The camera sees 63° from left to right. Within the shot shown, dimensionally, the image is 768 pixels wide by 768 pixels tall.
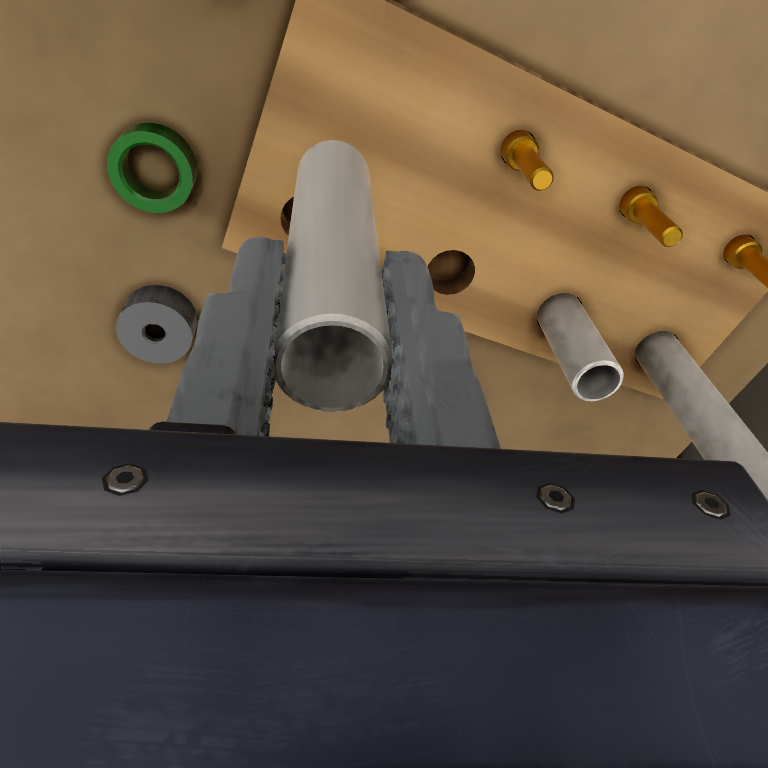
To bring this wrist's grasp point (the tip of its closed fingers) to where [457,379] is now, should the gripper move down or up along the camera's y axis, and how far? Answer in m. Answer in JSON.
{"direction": "down", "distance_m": 0.026}

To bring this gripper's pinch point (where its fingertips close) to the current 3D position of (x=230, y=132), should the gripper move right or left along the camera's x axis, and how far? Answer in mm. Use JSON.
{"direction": "left", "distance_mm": 61}

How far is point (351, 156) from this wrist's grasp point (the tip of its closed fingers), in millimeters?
62

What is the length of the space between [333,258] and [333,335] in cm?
2.3

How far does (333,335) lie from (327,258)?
2.3 centimetres

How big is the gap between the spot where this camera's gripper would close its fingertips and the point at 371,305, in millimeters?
35

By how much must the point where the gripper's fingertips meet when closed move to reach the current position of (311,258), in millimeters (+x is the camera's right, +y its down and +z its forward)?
(-3, -1, -20)

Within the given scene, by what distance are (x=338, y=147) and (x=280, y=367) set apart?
4.25 inches

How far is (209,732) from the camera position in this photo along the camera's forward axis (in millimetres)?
49

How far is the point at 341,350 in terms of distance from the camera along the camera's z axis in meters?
0.15

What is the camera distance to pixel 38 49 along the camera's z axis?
27.3cm

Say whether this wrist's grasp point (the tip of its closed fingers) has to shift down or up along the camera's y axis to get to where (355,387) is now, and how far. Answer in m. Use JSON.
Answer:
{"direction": "down", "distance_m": 0.028}

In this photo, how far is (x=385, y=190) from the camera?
30.0 cm

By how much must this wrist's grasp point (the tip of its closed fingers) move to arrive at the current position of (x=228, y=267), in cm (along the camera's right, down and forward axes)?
(-7.3, -3.7, 18.2)

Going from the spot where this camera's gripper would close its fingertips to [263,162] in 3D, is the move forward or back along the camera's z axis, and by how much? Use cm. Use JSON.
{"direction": "forward", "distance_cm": 12.7}

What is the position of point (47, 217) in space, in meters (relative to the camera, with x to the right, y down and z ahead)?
(-0.173, -0.086, 0.319)

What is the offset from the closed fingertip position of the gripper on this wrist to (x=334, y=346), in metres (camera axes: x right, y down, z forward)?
(0.001, 0.018, -0.008)

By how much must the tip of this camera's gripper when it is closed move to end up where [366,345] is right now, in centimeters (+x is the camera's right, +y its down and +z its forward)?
(0.9, 1.8, -1.4)

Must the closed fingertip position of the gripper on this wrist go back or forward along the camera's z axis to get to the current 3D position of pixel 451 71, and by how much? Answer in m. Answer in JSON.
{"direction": "forward", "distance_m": 0.109}

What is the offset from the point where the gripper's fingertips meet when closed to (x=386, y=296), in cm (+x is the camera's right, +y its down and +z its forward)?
(1.4, 0.6, -1.2)
